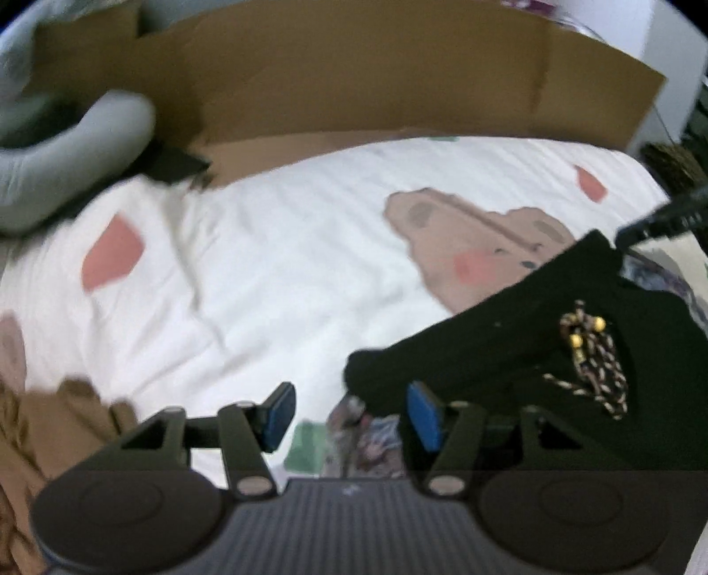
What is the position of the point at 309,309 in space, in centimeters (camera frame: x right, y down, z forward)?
(-3.3, -0.1, 25.2)

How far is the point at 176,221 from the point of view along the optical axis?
0.27m

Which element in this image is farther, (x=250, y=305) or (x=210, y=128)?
(x=210, y=128)

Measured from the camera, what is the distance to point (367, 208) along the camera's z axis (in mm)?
307

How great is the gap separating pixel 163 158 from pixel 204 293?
0.23m

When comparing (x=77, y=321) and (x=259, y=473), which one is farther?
(x=77, y=321)

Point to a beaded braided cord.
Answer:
(593, 362)

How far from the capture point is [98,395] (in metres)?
0.19

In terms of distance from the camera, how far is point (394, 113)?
0.42 metres

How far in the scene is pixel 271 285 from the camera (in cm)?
26.3

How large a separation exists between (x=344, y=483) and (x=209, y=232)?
11.16 inches

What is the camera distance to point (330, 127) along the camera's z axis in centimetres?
44.7

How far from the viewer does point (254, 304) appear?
25.4cm

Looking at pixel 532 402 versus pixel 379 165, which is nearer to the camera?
pixel 532 402

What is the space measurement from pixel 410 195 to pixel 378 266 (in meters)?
0.10

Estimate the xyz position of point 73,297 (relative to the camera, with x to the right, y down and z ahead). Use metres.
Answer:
(-0.266, -0.014, 0.227)

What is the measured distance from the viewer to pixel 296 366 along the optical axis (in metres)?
0.23

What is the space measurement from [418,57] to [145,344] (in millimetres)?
462
